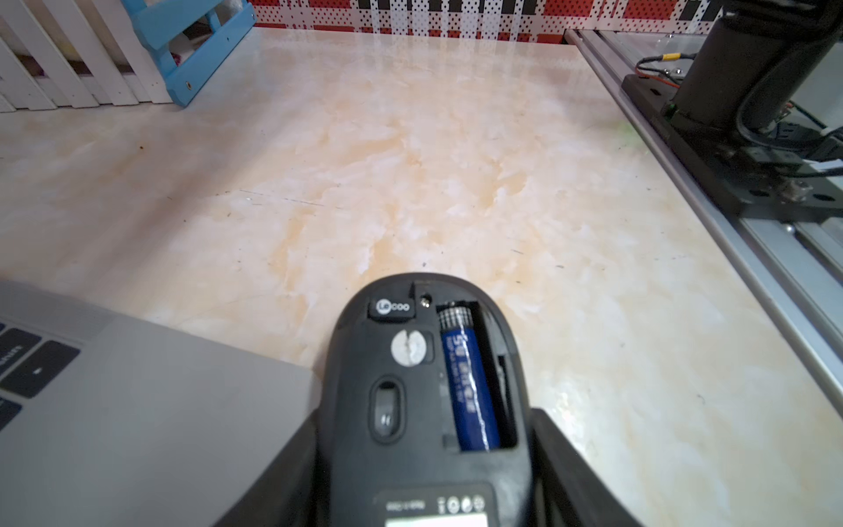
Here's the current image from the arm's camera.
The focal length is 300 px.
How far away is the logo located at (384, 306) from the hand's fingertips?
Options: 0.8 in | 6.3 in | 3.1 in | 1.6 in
1.6 in
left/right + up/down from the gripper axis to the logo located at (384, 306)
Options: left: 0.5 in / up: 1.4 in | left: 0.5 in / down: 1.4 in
left: 0.5 in / up: 1.4 in
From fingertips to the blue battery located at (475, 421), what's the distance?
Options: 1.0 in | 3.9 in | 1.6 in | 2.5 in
1.0 in
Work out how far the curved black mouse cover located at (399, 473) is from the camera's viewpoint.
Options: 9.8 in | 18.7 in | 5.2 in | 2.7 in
2.7 in
